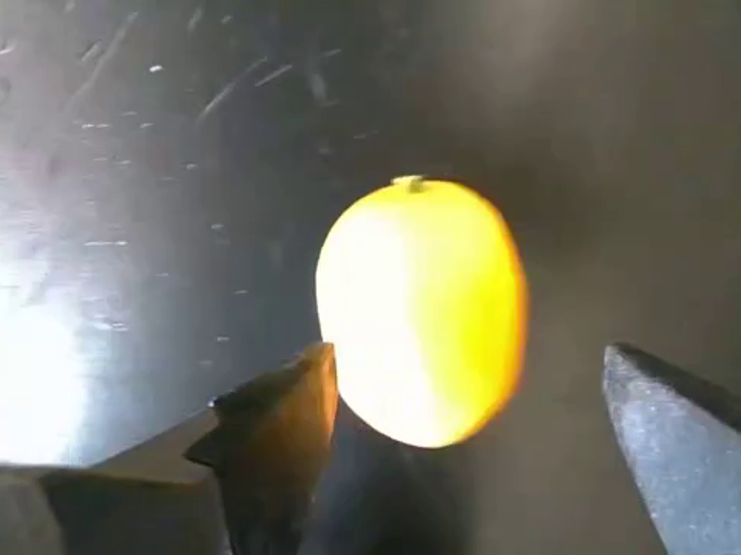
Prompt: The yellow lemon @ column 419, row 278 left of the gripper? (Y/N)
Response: Y

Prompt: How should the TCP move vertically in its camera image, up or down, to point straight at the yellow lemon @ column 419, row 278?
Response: Go up.

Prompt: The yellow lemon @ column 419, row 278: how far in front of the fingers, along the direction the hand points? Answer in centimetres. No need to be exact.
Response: Estimated 1 centimeter.

